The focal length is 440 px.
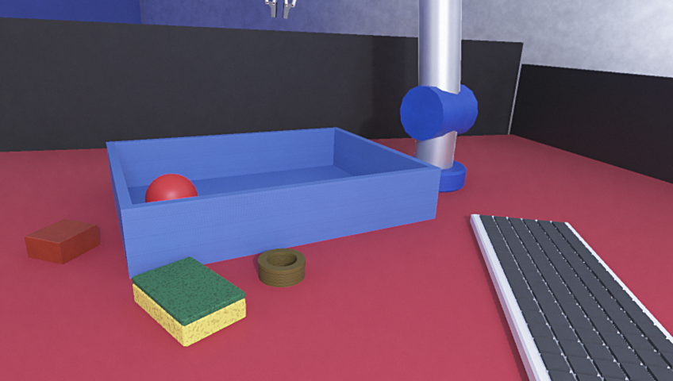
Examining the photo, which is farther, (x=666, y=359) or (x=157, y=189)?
(x=157, y=189)

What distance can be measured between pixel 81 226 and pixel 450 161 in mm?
555

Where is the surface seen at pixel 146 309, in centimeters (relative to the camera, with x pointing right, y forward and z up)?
(-16.8, 38.6, -10.5)

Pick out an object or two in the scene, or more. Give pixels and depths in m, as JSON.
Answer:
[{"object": "keyboard", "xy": [569, 305], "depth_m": 0.398}, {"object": "block", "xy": [62, 241], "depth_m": 0.457}, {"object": "sponge", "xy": [189, 299], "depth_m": 0.366}]

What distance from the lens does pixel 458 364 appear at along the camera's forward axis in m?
0.34

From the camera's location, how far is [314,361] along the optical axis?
1.115ft

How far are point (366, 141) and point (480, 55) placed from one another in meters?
0.62

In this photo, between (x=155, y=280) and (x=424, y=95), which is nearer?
(x=155, y=280)

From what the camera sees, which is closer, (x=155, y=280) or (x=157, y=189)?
(x=155, y=280)

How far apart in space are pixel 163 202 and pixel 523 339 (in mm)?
353

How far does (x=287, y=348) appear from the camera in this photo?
352 millimetres

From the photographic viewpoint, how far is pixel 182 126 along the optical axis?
39.03 inches

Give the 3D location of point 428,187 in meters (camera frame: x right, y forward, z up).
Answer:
(0.126, 0.602, 0.004)

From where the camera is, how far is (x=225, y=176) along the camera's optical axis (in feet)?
2.49

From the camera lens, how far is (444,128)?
2.299 ft

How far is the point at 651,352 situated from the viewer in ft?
1.12

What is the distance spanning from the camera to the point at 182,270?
0.41 metres

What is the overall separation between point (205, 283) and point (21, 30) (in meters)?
0.77
